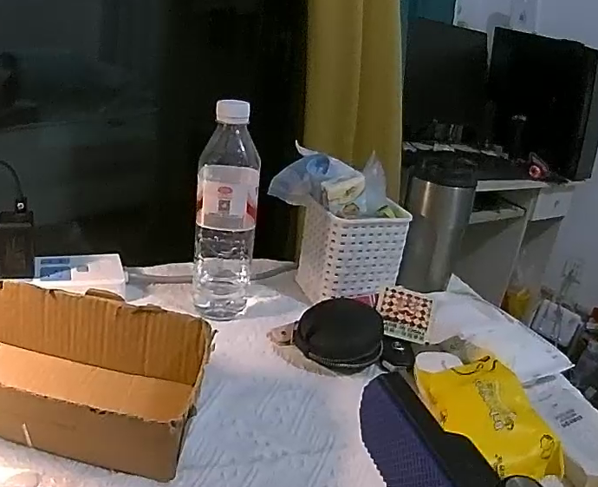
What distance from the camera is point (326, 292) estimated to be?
593mm

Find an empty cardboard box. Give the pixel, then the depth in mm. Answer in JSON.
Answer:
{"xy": [47, 363], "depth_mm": 428}

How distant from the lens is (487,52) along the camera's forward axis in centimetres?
171.1

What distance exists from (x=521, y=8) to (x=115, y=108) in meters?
1.62

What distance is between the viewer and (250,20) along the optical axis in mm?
1147

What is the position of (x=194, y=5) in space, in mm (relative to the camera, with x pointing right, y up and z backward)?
(-201, 503, -1036)

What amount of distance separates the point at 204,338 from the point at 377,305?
21.1cm

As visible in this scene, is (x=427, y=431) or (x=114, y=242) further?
(x=114, y=242)

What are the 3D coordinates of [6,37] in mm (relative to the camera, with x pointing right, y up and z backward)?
(-491, 363, -775)

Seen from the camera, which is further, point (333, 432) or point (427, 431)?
point (333, 432)

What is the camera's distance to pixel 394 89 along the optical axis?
1.16m

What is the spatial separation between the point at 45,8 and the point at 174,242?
1.940 feet

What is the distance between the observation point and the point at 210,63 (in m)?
1.11

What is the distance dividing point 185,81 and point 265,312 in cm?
68.4

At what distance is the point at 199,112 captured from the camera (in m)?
1.14

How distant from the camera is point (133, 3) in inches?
37.01

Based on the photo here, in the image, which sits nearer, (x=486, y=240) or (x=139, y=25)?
(x=139, y=25)

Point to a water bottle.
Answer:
[224, 224]

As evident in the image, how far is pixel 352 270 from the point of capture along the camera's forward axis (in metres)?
0.59
